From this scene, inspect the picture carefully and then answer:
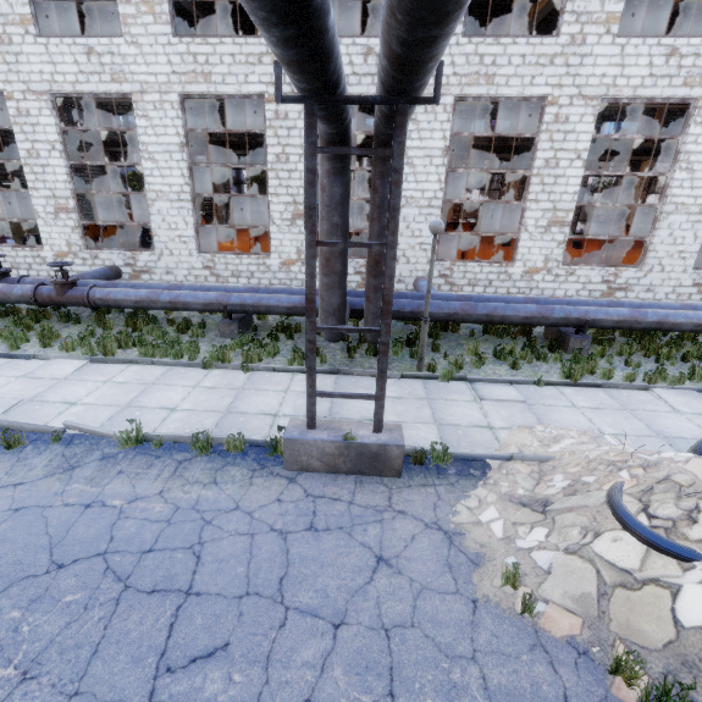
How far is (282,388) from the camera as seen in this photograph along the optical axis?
8.39 m

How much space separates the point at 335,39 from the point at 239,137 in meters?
29.8

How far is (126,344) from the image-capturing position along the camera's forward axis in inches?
402

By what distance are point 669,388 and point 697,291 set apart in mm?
8446

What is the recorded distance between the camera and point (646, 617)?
3735 mm

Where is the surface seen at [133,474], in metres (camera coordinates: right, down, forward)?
(-3.21, 1.83, 5.57)

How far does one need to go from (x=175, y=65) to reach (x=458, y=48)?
8968 mm

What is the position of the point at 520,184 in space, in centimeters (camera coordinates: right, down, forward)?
(1269, -1239, 3043)

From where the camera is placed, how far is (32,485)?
526 centimetres

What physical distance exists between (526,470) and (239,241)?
50.7ft

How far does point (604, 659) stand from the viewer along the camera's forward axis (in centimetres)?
347

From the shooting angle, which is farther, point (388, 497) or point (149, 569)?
point (388, 497)

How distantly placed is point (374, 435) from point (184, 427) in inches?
136

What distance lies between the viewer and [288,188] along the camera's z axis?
13979mm

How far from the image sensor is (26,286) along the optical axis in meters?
11.1

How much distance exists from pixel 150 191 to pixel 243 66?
5.24 metres

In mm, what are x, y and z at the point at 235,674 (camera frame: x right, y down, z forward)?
(-1004, 2797, 3222)

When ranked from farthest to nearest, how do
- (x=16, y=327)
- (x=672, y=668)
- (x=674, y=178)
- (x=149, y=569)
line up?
(x=674, y=178)
(x=16, y=327)
(x=149, y=569)
(x=672, y=668)

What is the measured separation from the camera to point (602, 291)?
14.8 meters

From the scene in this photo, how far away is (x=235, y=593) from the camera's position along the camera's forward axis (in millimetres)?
3910

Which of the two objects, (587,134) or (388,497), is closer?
(388,497)

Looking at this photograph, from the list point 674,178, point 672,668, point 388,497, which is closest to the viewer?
point 672,668

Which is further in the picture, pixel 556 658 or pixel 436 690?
pixel 556 658
